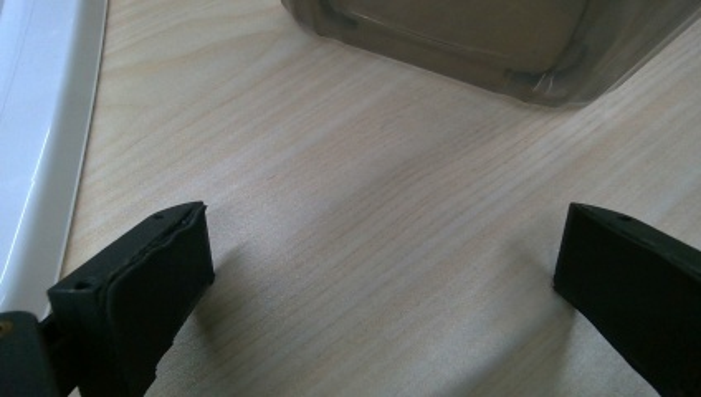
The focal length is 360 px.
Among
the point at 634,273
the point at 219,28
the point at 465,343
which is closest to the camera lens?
the point at 634,273

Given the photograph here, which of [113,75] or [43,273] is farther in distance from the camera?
[113,75]

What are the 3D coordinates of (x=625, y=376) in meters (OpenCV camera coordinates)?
(0.068, 0.044, 0.088)

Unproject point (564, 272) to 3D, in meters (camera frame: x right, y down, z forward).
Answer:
(0.052, 0.018, 0.087)

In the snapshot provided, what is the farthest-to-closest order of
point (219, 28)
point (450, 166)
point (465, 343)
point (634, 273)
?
point (219, 28), point (450, 166), point (465, 343), point (634, 273)

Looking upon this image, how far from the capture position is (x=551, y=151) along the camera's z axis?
0.381 ft

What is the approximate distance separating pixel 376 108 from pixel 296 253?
5.7 cm

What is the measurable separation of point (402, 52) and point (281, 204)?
74 millimetres

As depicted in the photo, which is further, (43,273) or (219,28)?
(219,28)

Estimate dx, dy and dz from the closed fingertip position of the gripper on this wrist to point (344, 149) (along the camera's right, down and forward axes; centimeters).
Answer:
(-1.2, -2.3, 0.4)

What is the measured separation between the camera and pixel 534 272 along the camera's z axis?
10.0 cm

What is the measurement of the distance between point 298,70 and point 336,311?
0.087 meters

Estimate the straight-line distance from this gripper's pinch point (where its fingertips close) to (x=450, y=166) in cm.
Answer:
2.8

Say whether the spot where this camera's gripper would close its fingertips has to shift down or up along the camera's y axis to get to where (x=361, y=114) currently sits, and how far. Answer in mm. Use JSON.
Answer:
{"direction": "up", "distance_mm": 36}

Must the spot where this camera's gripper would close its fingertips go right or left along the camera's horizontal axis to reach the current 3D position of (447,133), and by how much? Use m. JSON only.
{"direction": "right", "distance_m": 0.023}

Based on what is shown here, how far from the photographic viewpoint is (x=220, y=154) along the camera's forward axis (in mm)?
117

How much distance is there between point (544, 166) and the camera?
114 millimetres

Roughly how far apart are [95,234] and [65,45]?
7.6 centimetres

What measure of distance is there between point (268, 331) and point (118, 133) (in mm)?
85

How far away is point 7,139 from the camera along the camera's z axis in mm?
116

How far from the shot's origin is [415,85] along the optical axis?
5.06 inches

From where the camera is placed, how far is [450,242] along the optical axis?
104 mm

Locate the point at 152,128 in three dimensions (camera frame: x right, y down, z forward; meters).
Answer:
(-0.067, -0.024, 0.121)

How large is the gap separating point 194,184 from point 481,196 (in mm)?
89

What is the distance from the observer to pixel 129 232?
7.3 cm

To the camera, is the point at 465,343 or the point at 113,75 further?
the point at 113,75

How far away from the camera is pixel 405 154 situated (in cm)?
11.6
